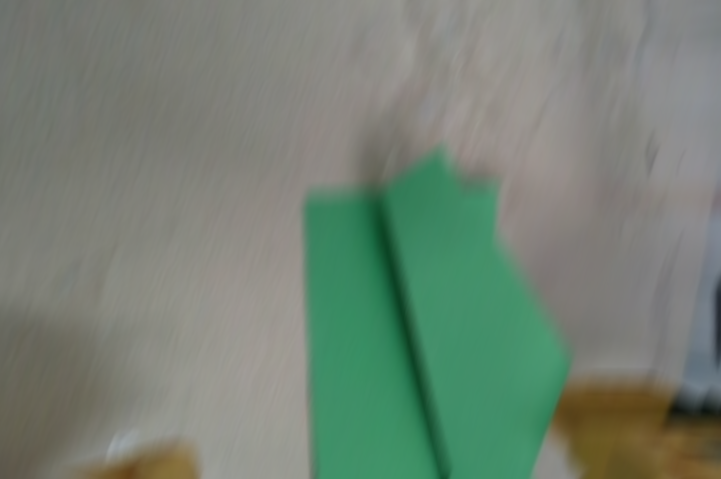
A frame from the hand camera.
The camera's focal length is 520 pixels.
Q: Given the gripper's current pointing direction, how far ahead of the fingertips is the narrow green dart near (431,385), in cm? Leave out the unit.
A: 7
